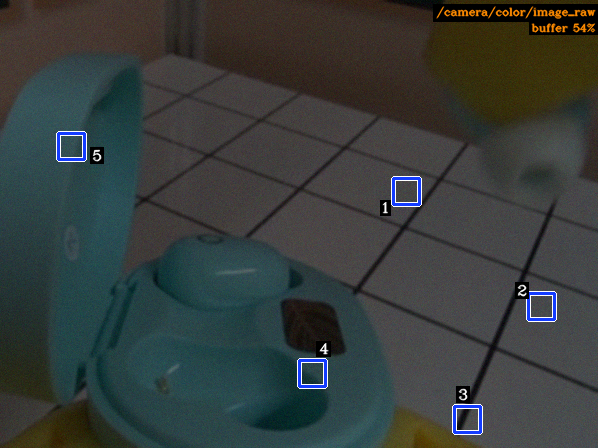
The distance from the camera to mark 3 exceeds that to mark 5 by 331 mm.
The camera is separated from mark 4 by 82 mm.
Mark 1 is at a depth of 617 mm.
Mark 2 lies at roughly 503 mm from the camera.
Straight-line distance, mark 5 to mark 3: 376 mm.
